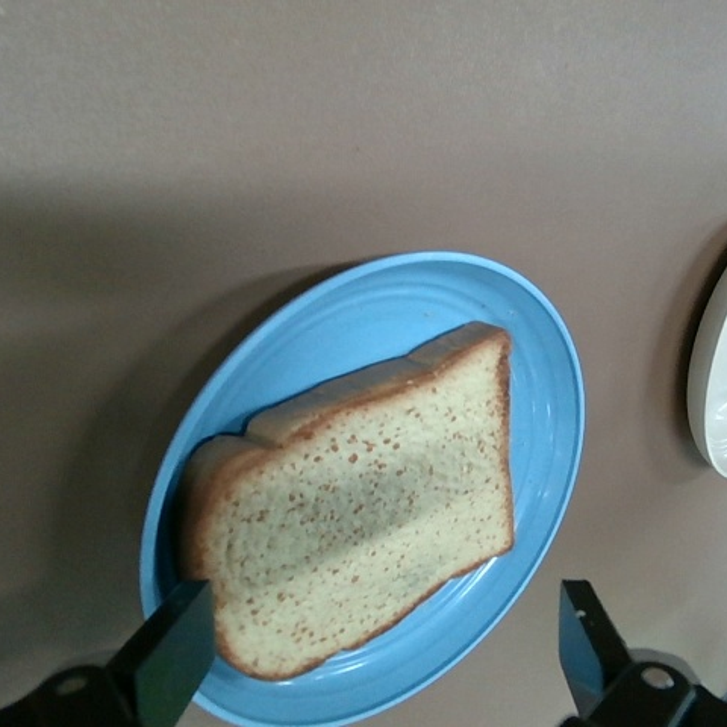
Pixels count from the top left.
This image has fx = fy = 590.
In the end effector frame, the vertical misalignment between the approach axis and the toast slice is 1.2 cm up.
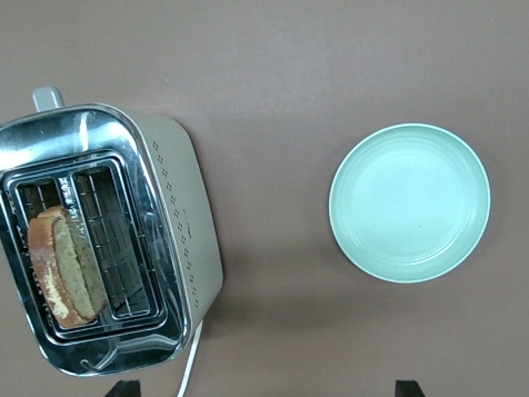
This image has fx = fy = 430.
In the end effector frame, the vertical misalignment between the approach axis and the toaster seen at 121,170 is 9.1 cm up.
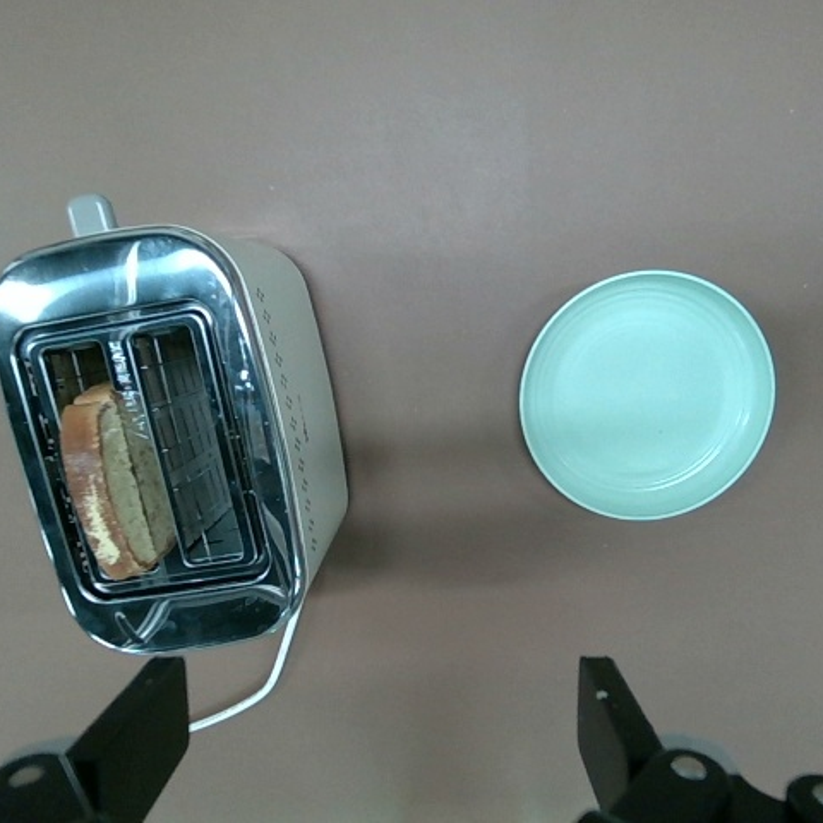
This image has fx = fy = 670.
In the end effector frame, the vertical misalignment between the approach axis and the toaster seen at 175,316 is 10.0 cm up.
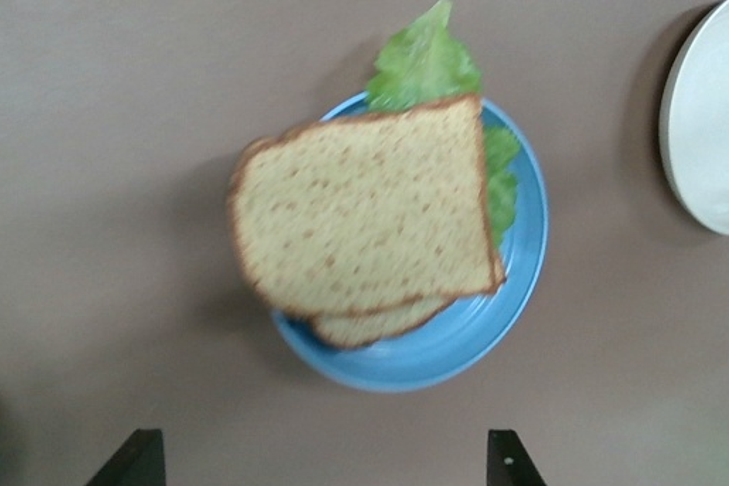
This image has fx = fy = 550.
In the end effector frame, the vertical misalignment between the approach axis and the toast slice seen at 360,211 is 6.1 cm up.
